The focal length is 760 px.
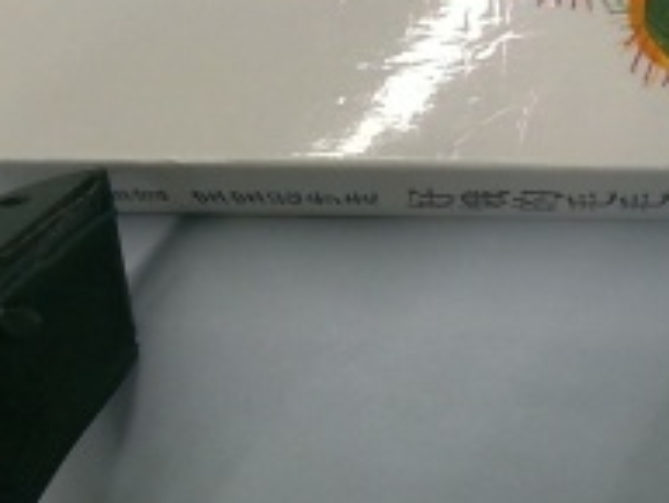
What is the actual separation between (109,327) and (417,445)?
0.037 meters

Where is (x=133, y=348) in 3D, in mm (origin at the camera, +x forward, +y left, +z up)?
(96, 24, -12)

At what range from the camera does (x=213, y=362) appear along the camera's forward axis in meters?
0.098

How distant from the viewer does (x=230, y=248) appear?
103 millimetres

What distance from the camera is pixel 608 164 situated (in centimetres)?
8.4

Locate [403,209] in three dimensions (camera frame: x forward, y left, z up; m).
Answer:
(0.096, -0.009, 0.005)

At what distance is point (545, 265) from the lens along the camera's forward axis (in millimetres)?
96

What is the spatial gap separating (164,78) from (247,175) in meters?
0.016

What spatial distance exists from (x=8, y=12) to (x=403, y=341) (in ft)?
0.213

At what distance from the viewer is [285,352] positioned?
0.097 meters

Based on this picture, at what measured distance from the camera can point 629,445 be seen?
0.087m

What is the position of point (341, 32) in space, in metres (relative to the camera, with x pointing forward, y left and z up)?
(0.093, -0.001, 0.027)

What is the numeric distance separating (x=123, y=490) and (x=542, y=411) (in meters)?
0.050

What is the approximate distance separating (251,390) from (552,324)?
1.51 inches

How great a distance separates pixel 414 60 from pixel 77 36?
0.042 metres

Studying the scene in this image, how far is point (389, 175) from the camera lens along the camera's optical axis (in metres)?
0.089

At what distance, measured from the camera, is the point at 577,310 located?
3.68 inches

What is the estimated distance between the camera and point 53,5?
3.94 inches
